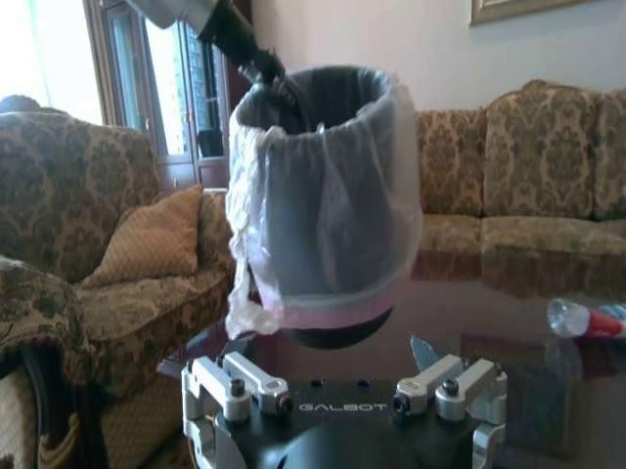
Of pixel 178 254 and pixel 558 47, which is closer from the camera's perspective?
pixel 178 254

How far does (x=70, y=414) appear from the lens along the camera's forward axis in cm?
88.7

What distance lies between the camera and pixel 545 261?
107.2cm

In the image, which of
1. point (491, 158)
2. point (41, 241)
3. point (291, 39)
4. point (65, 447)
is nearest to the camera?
point (65, 447)

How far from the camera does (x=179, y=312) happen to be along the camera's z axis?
1.161 m

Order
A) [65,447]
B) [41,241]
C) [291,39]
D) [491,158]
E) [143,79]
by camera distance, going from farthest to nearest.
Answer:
[143,79] → [291,39] → [491,158] → [41,241] → [65,447]

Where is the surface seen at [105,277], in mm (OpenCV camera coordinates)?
(-886, 115, 1334)

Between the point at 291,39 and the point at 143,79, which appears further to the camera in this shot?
the point at 143,79

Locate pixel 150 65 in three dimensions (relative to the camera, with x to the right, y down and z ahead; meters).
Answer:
(-1.618, -1.293, 3.096)

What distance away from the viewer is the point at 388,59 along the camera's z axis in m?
2.450

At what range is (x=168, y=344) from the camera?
44.05 inches

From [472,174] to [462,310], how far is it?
1448 millimetres

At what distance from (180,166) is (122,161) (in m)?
1.480

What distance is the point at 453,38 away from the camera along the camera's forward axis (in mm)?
2254

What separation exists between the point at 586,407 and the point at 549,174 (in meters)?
1.720

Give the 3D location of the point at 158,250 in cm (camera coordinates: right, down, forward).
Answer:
(-67.5, 2.9, 137.0)

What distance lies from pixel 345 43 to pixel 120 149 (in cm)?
179.0

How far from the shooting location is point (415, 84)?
7.815ft

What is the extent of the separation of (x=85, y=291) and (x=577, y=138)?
99.62 inches

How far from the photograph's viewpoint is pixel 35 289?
776 millimetres

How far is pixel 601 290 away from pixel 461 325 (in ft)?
1.480

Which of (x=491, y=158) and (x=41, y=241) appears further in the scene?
(x=491, y=158)

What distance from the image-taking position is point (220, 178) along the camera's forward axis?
2.848 m
